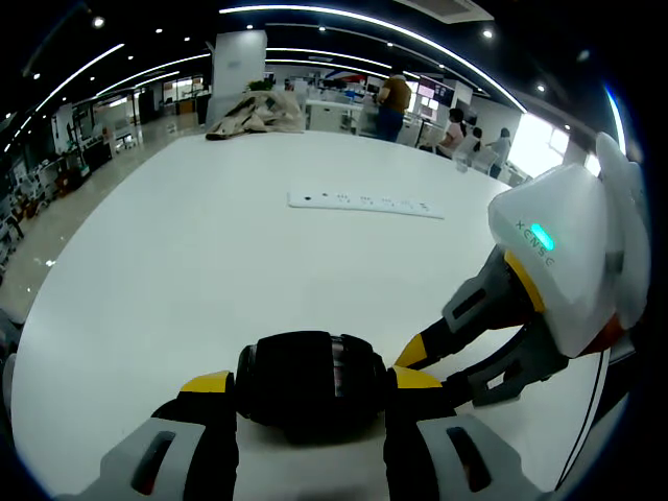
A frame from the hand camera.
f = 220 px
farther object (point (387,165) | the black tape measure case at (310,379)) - point (387,165)
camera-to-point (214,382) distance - 8.3 cm
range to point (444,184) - 54.8 cm
